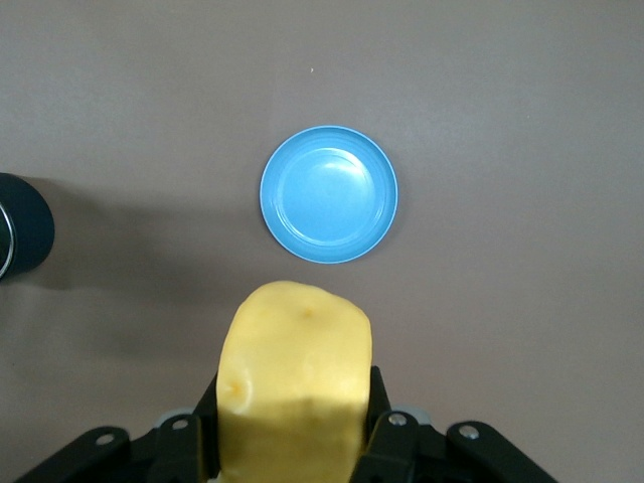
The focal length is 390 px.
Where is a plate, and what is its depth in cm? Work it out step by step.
Pixel: (329, 186)
Edges: (328, 126), (328, 263)
Span in pixels = 263 - 126 = 137 px
Actual span: about 19.7 cm
Depth = focal length * actual span / span in pixels = 390 * 19.7 / 137 = 56.1 cm
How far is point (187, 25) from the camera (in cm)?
53.8
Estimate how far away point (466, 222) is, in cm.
58.1
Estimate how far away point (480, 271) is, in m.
0.595
